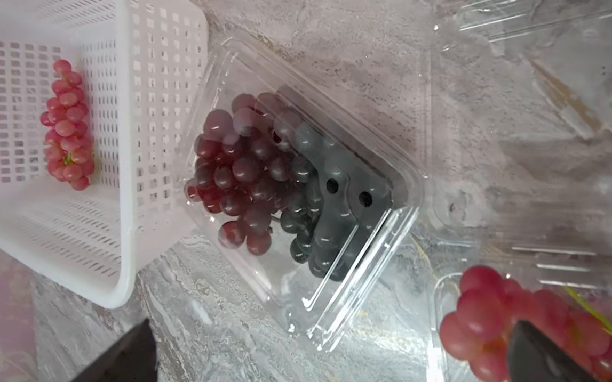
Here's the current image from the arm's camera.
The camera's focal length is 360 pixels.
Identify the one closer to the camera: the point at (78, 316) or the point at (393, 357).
the point at (393, 357)
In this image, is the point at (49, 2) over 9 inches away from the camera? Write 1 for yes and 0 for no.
1
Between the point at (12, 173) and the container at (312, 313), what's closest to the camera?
the container at (312, 313)
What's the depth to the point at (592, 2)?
6.7 inches
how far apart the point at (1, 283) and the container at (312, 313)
26.5 inches
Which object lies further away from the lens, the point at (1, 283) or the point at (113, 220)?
the point at (1, 283)
